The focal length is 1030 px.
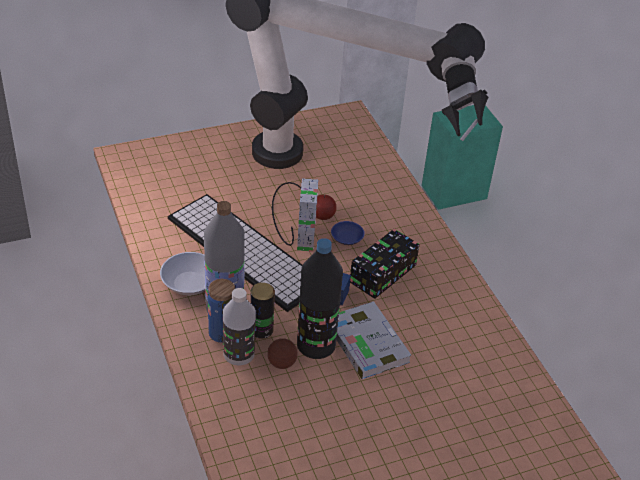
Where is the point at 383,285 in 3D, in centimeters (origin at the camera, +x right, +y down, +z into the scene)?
(15.0, 10.7, 242.7)

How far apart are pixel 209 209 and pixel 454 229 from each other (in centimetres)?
150.7

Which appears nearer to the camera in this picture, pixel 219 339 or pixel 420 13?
pixel 219 339

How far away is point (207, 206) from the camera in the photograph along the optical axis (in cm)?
261.2

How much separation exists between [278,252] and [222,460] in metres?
0.604

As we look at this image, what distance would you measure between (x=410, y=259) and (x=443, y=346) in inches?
9.80

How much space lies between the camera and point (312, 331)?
2.224 metres

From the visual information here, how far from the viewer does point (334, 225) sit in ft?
8.457

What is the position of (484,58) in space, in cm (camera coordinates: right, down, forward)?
(76.3, -84.2, 477.4)

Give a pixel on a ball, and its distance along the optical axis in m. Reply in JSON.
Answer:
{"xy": [282, 353], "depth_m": 2.212}

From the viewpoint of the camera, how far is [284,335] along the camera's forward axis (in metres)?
2.329

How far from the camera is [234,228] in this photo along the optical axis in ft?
7.200

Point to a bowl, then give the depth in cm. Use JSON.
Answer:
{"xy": [347, 232], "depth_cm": 258.8}

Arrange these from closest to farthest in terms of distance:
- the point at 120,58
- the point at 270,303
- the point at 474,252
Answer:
the point at 270,303
the point at 474,252
the point at 120,58

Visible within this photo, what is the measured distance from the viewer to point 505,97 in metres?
4.550

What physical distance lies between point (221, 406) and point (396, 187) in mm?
853

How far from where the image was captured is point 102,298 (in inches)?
138.85

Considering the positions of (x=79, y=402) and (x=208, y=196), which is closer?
(x=208, y=196)

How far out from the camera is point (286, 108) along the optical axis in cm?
263.7
